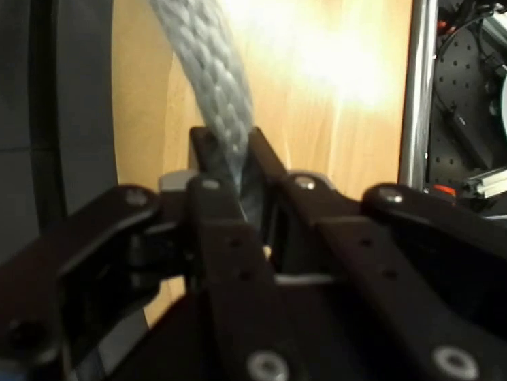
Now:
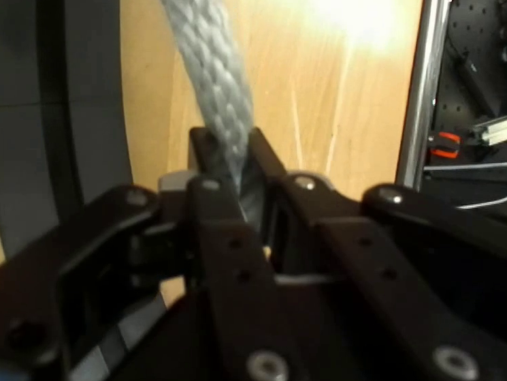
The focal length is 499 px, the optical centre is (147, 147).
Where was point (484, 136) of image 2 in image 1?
[479, 189]
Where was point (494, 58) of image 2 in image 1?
[482, 112]
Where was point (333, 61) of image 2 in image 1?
[324, 112]
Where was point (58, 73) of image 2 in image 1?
[49, 119]
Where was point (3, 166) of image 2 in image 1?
out of view
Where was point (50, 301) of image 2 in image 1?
on the gripper
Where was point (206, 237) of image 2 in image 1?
on the gripper
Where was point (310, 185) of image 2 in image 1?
on the gripper
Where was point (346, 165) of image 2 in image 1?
hidden
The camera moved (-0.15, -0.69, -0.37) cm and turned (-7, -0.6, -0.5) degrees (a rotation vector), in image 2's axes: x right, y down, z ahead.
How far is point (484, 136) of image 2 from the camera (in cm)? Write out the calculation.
Same point in image 1: (479, 189)
Lens distortion: small
Without the rotation = (479, 189) rotated by (7, 0.6, 0.5) degrees = (485, 131)
Shift in y = 131 - 136 = -5 px, too small to triangulate
Depth ≈ 63.1 cm
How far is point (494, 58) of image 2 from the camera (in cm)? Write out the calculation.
Same point in image 1: (482, 112)
Lens distortion: small
Without the rotation = (482, 112) rotated by (7, 0.6, 0.5) degrees = (496, 52)
Shift in y = 52 - 58 = -6 px, too small to triangulate
Depth ≈ 64.8 cm
